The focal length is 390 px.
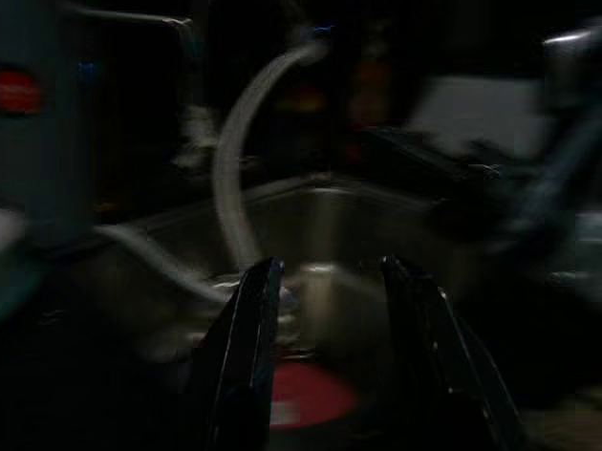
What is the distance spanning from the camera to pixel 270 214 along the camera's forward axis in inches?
26.59

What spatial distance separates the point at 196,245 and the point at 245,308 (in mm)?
518

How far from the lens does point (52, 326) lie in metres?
0.300

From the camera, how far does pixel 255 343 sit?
73 mm

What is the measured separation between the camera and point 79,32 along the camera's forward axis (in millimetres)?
368

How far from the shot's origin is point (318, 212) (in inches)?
29.31

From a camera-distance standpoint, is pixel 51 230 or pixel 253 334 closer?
pixel 253 334

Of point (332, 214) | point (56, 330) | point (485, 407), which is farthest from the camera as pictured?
point (332, 214)

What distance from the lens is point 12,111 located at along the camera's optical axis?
0.342 m

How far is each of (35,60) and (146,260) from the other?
26.1cm

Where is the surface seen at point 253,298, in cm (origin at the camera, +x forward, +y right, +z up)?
(8.3, -1.0, -1.6)

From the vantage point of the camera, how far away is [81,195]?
0.421m

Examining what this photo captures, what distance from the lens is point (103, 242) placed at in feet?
1.557

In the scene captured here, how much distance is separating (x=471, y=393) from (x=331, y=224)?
0.692 m

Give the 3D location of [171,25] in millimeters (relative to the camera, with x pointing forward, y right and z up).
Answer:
(387, -132, 204)

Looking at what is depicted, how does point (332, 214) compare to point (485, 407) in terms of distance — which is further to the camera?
point (332, 214)

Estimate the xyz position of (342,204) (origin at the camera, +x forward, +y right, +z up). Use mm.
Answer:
(746, 79, 42)

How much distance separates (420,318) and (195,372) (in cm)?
4.5

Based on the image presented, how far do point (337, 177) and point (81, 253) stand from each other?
0.490 metres

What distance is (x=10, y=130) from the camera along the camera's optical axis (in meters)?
0.348

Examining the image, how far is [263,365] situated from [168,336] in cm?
55.6

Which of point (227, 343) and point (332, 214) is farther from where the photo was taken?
point (332, 214)

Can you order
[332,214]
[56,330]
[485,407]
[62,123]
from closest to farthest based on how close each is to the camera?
[485,407] < [56,330] < [62,123] < [332,214]
